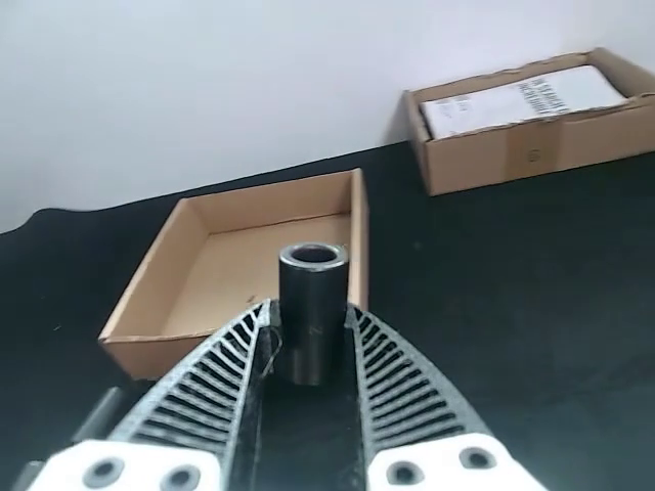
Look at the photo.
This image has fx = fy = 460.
Which is at less depth: the short dark sleeve at pixel 313,297 or the spot at 628,233?
a: the spot at 628,233
b: the short dark sleeve at pixel 313,297
b: the short dark sleeve at pixel 313,297
Is the spot at 267,251 or is the spot at 247,149 the farther one from the camera?
a: the spot at 267,251
b: the spot at 247,149
b: the spot at 247,149
the depth at the spot at 272,53?
a: 221 mm
b: 428 mm
c: 830 mm
b: 428 mm
What's the range from the camera to the spot at 461,76?
a: 654 mm
b: 210 mm
c: 307 mm
d: 448 mm
d: 448 mm
How far does the camera sit from the spot at 45,288?
a: 440 mm
b: 48 mm
c: 101 mm
d: 211 mm
a: 440 mm
Camera distance of the spot at 570,206?
a: 341 mm
b: 234 mm
a: 341 mm
How far is it from the spot at 272,53 over to the short dark sleeve at pixel 313,297?
a: 361 mm
b: 60 mm
c: 109 mm
d: 198 mm
a: 361 mm
